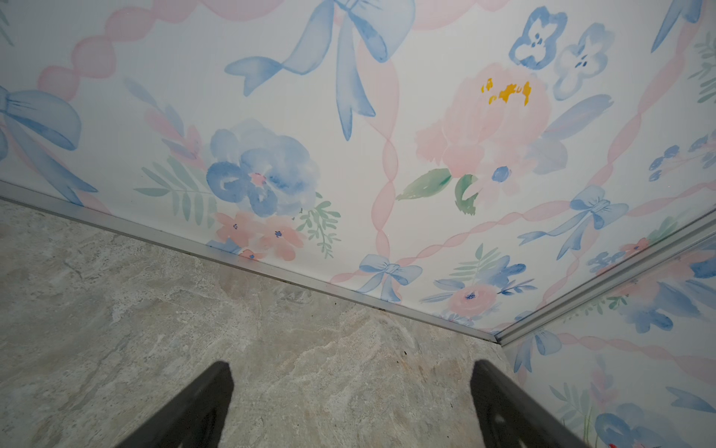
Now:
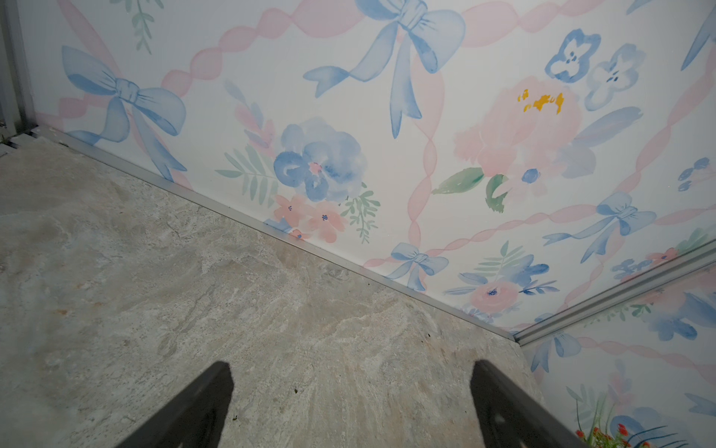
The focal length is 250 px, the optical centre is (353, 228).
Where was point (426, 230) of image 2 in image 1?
[394, 239]
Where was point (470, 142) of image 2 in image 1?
[433, 141]
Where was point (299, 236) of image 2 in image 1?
[251, 257]
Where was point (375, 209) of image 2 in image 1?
[335, 220]
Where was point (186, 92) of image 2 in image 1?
[74, 94]
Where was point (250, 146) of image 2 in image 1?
[173, 158]
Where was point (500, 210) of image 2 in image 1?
[472, 212]
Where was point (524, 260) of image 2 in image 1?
[501, 261]
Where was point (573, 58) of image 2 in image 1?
[538, 41]
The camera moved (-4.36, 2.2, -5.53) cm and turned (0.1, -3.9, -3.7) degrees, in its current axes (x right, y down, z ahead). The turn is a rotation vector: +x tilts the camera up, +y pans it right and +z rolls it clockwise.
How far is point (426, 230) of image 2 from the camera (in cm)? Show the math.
In image 1: (394, 239)
Lens distortion: small
Without the rotation = (394, 239) rotated by (-0.1, 3.9, 3.7) degrees = (411, 243)
Parallax in x = 411 - 426 = -15 px
Pixels from centre = 411 - 353 = 58 px
Depth = (focal length × move right - pixels from centre × move ahead) / parallax = (250 × (-4.36) - 58 × (-5.53)) / (-15) = (-1090 - (-320.74)) / (-15) = -769.26 / (-15) = 51.3 cm
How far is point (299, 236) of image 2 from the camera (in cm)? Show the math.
In image 1: (251, 257)
Lens distortion: small
Without the rotation = (251, 257) rotated by (-0.1, 3.9, 3.7) degrees = (269, 251)
Parallax in x = 269 - 299 = -30 px
Pixels from centre = 269 - 353 = -84 px
Depth = (focal length × move right - pixels from centre × move ahead) / parallax = (250 × (-4.36) - (-84) × (-5.53)) / (-30) = (-1090 - 464.52) / (-30) = -1554.52 / (-30) = 51.8 cm
